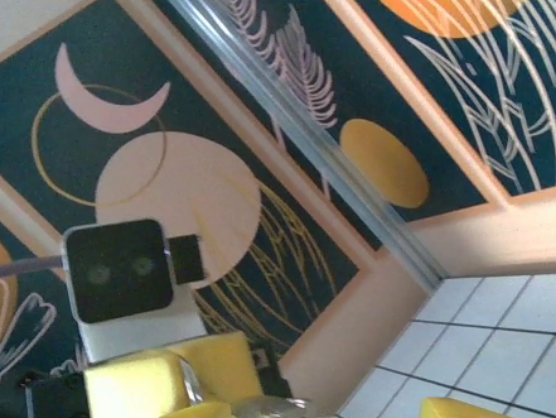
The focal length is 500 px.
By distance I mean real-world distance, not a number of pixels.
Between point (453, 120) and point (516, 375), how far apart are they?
31.3 centimetres

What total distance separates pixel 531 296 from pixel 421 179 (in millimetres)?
230

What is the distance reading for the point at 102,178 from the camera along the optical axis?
773mm

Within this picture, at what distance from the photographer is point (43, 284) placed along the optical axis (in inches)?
28.54

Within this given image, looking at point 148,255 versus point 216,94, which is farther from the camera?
point 216,94

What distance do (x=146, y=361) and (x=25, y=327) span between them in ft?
2.179

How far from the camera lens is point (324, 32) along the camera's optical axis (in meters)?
0.685

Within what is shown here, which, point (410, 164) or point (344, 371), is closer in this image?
point (410, 164)

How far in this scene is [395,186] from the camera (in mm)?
813

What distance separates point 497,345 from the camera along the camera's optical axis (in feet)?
1.950

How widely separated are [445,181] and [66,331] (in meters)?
0.585

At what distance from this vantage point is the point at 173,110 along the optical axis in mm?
821

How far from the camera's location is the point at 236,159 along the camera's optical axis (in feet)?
2.753

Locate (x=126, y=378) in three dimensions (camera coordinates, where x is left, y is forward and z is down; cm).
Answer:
(4.2, 13.8, 4.7)

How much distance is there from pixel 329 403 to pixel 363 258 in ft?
0.833

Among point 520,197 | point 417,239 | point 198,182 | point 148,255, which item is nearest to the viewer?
point 148,255

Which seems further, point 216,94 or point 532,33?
point 216,94

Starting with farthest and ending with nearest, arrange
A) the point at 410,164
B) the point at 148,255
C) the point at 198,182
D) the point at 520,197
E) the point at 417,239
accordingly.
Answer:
1. the point at 417,239
2. the point at 198,182
3. the point at 410,164
4. the point at 520,197
5. the point at 148,255

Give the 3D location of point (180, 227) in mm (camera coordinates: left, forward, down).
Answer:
(151, 794, 31)

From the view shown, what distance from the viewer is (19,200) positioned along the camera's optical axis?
734 millimetres

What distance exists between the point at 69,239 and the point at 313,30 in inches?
22.44

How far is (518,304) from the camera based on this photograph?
0.627 metres

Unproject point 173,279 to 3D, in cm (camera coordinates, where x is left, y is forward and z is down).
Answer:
(4.6, 22.4, 3.2)
